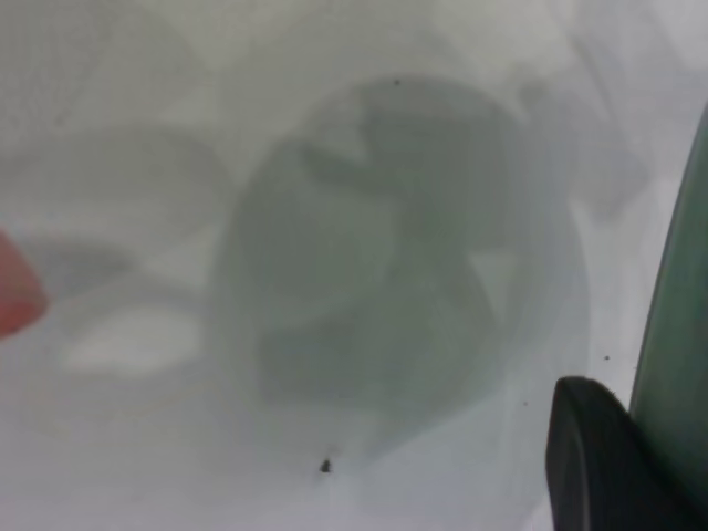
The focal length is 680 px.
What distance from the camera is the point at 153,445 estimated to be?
8.44 inches

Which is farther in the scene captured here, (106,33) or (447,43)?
(447,43)

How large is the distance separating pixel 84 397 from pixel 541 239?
19.9cm

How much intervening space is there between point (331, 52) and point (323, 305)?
0.095m

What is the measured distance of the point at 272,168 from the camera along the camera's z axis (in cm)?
24.3

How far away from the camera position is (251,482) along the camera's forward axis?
23.0cm

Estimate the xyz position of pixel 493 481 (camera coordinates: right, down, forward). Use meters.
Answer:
(0.055, 0.087, 0.284)

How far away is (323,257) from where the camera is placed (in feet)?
0.825

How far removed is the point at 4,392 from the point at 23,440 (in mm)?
15

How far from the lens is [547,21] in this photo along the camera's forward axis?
0.309 m

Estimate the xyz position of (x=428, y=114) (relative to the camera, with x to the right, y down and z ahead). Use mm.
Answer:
(28, -65, 278)

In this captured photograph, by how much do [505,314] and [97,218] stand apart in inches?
6.68

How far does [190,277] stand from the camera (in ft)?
0.738

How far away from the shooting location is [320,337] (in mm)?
248

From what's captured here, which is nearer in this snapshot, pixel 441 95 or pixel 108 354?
pixel 108 354

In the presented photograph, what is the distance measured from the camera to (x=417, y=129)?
275 mm

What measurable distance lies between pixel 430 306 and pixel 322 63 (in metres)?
0.104

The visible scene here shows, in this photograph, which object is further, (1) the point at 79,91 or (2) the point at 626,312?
(2) the point at 626,312

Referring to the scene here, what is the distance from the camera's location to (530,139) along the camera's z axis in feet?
0.994

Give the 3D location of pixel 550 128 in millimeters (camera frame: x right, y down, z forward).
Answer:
(86, -66, 309)

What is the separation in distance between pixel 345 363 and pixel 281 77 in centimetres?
10.7
